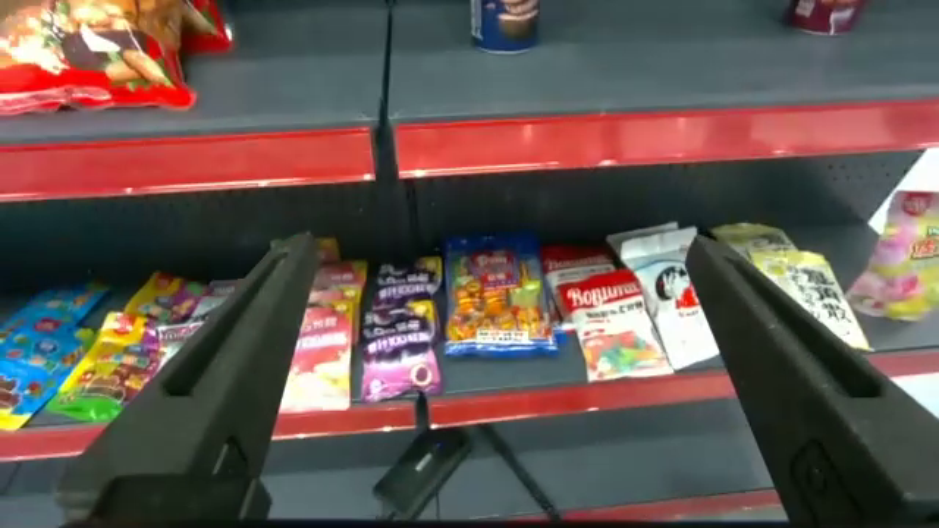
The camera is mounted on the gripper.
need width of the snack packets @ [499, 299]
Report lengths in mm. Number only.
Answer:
145
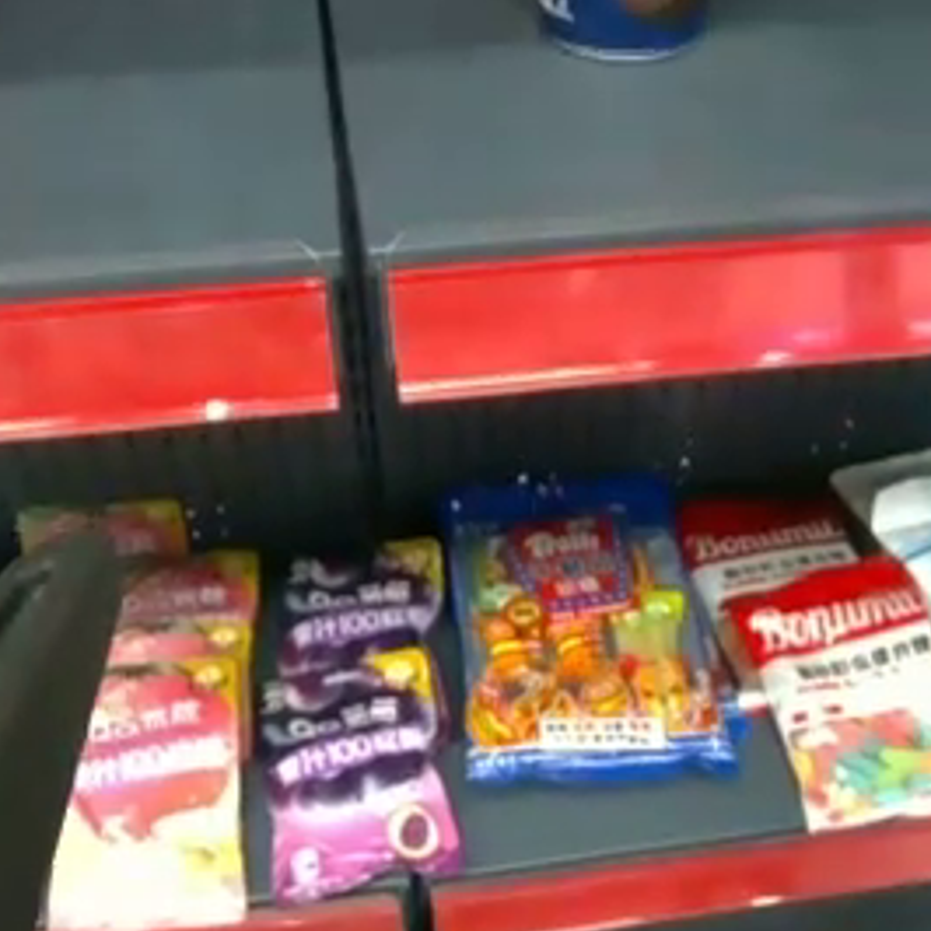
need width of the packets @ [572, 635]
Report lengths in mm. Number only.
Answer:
148
